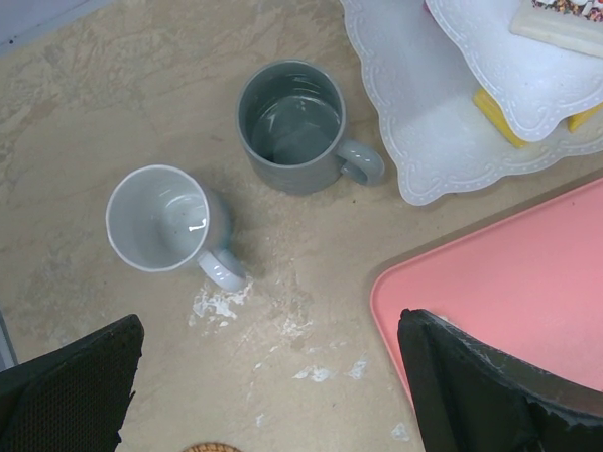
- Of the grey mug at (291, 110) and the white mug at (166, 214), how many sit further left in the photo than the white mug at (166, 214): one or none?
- None.
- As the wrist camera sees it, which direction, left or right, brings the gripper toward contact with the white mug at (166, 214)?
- Left.
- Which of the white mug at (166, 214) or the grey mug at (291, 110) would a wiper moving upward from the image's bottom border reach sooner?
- The white mug.
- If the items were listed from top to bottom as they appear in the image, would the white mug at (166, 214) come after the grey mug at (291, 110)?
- Yes.
